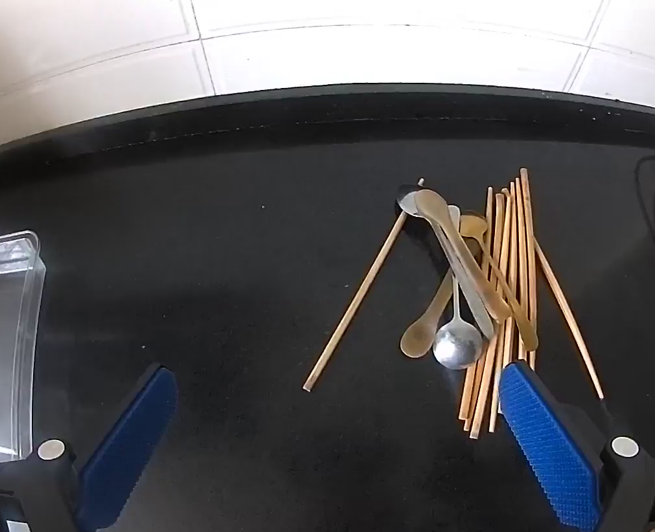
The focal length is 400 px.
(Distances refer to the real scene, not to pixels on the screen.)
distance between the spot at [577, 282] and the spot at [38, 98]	68 cm
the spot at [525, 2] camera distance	33 cm
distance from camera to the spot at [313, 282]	36 cm
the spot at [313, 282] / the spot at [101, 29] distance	36 cm
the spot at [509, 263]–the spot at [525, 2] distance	30 cm
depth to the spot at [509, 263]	37 cm
